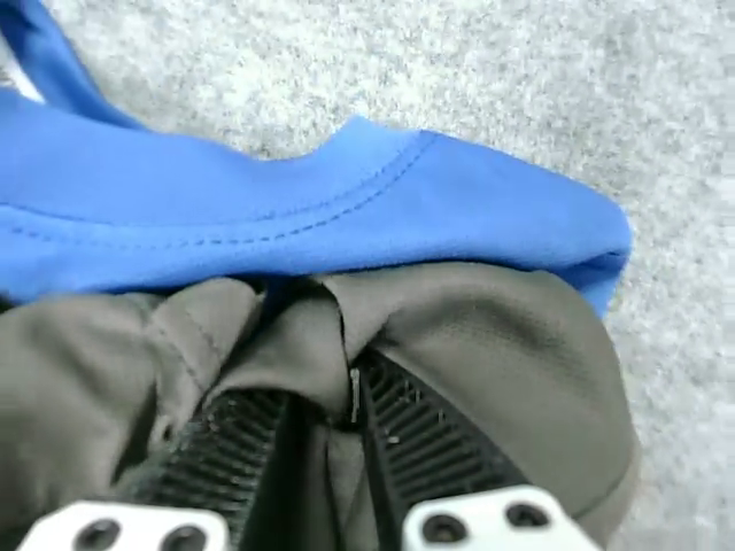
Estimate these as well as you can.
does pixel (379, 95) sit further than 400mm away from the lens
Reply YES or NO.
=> NO
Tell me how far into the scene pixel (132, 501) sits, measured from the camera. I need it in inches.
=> 3.0in.
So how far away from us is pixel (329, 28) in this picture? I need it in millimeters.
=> Somewhere near 144mm.
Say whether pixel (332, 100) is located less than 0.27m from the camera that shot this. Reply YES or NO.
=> YES
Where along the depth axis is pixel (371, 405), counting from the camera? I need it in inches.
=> Around 4.1in.
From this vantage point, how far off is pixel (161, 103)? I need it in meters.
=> Around 0.142m.
